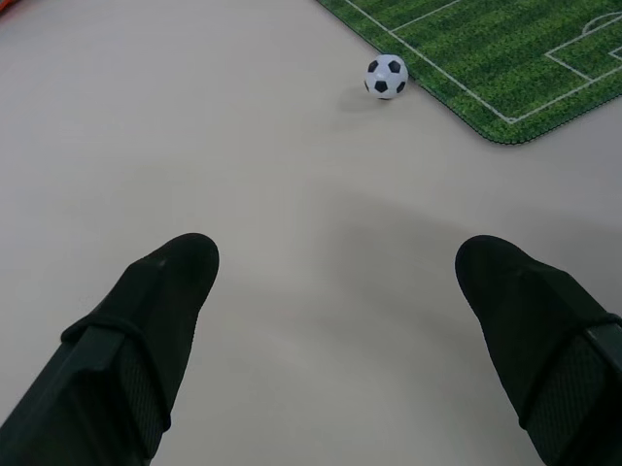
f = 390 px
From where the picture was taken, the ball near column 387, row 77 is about 22 centimeters away.
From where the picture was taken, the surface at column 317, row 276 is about 16 centimeters away.
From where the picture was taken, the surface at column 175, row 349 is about 7 centimeters away.
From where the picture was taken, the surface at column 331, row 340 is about 14 centimeters away.
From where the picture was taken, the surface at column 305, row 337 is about 14 centimeters away.
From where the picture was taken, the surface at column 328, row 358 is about 13 centimeters away.
